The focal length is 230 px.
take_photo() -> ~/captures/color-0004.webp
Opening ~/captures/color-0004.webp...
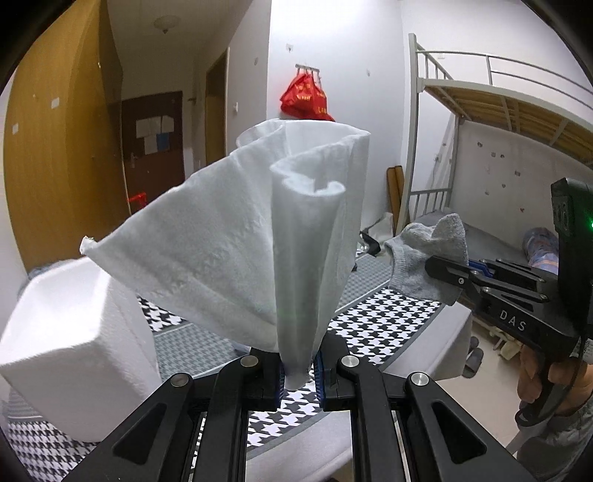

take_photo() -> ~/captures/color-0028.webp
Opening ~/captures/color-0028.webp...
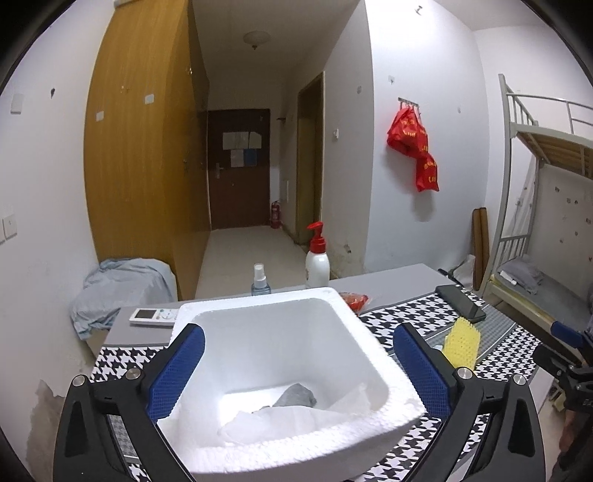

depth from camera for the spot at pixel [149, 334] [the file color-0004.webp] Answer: Approximately 269 millimetres.
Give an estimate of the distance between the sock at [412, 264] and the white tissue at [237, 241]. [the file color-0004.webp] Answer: Approximately 172 millimetres.
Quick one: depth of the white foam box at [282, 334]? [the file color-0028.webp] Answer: Approximately 248 millimetres.
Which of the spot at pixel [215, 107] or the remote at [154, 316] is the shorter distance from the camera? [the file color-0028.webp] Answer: The remote at [154, 316].
